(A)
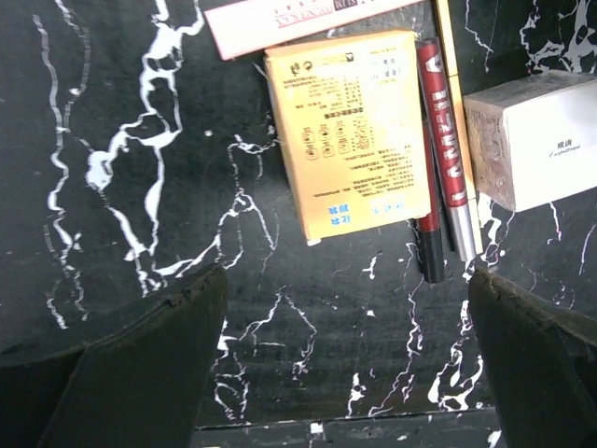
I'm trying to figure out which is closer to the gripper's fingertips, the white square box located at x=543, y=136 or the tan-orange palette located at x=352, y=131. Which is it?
the tan-orange palette
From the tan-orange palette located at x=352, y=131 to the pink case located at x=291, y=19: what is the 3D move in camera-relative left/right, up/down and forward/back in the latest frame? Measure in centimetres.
2.7 centimetres to the left, 5.0 centimetres up, 0.4 centimetres back
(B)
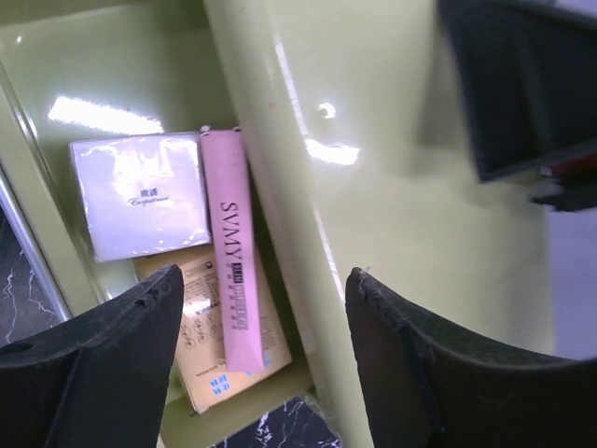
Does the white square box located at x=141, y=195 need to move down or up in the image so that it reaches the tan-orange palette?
down
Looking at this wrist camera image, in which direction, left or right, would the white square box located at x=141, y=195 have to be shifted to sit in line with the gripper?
right
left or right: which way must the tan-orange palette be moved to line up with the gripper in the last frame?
right
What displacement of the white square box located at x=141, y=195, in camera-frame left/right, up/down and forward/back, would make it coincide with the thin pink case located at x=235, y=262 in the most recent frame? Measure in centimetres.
4.2 centimetres to the right, 3.2 centimetres down, 1.4 centimetres forward
